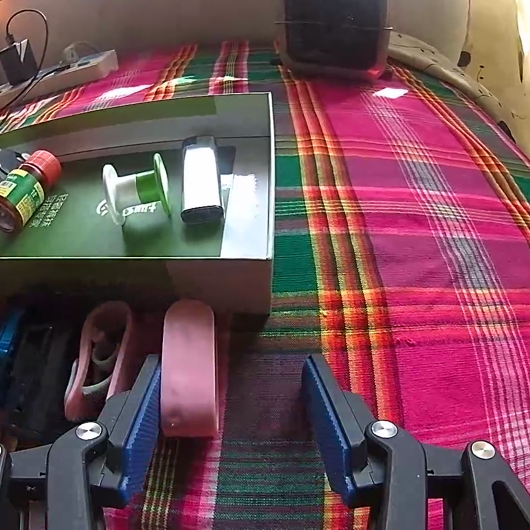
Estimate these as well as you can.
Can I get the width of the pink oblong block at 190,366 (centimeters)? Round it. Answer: 2 cm
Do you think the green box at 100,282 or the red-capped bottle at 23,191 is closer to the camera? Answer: the green box
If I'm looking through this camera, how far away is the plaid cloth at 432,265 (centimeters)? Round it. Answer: 15 cm
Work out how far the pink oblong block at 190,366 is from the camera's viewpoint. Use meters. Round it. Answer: 0.11 m
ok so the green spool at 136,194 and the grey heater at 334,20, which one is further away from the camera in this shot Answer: the grey heater
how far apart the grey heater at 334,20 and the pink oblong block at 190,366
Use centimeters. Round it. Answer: 34 cm
